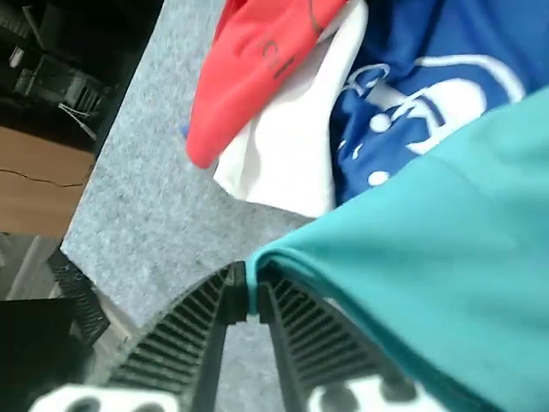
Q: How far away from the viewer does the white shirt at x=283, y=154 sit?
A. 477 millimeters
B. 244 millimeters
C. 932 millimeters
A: B.
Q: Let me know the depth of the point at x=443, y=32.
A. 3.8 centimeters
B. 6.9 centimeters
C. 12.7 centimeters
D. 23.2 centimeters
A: D.
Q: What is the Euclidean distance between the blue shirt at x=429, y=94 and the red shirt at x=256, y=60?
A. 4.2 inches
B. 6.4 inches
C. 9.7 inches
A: A.
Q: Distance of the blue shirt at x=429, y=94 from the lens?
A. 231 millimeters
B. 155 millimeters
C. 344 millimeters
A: A.
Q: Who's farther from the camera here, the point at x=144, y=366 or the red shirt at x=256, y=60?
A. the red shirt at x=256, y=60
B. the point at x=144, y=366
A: A.
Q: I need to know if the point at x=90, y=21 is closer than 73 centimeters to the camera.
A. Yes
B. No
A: B.
